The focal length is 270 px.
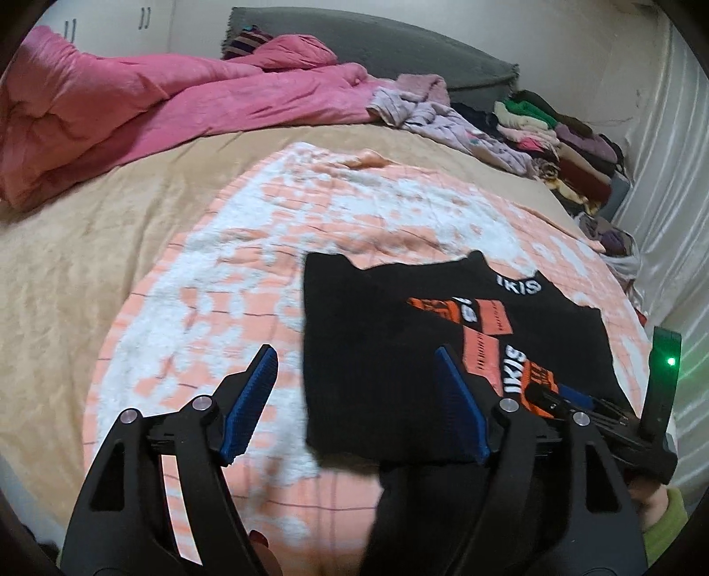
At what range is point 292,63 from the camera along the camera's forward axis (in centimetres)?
111.2

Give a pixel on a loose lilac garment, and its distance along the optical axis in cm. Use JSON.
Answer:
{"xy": [443, 120], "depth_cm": 86.3}

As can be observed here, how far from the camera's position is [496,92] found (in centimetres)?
142.6

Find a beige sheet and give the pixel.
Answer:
[110, 221]

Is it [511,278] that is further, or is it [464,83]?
[464,83]

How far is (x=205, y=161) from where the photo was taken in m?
0.437

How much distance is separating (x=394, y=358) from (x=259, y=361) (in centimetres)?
11.4

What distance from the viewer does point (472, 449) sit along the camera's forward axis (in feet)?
0.214

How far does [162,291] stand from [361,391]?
0.207 metres

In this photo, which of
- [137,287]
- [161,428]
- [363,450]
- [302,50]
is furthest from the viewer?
[302,50]

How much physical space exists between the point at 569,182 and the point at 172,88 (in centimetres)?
205.7

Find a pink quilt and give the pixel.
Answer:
[133, 102]

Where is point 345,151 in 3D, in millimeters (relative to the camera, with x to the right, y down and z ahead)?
(-19, -299, 575)

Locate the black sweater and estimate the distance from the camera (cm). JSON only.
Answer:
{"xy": [376, 355], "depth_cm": 19.1}

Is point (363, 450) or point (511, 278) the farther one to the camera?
point (511, 278)

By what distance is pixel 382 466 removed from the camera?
161 millimetres

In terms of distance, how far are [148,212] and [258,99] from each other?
50.6 centimetres

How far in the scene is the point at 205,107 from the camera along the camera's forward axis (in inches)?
20.54

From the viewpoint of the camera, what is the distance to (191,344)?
19.5cm

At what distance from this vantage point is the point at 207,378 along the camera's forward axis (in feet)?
0.590

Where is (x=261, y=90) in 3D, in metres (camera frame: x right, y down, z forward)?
(-0.266, -0.550, 0.606)
